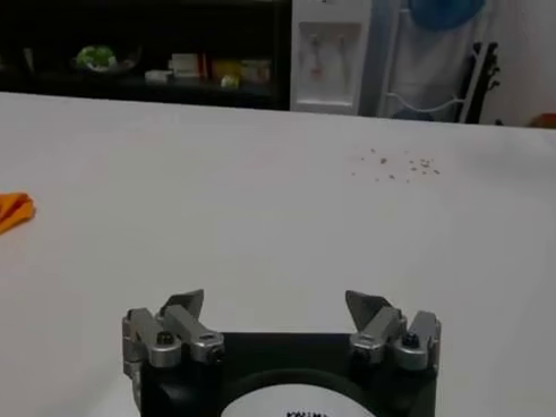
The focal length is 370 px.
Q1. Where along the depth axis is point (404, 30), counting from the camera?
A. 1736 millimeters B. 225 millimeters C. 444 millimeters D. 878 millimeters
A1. A. 1736 millimeters

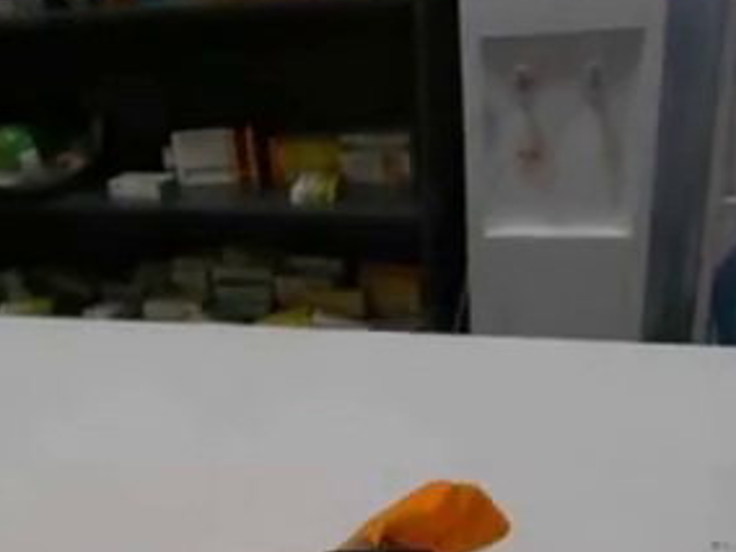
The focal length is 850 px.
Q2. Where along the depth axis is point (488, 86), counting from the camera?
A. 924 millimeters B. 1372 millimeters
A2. B. 1372 millimeters

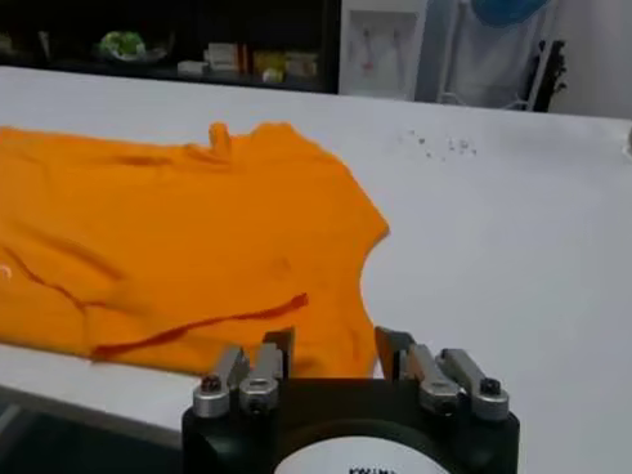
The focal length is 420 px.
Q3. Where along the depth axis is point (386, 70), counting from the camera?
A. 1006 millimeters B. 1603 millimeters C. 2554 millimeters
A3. B. 1603 millimeters

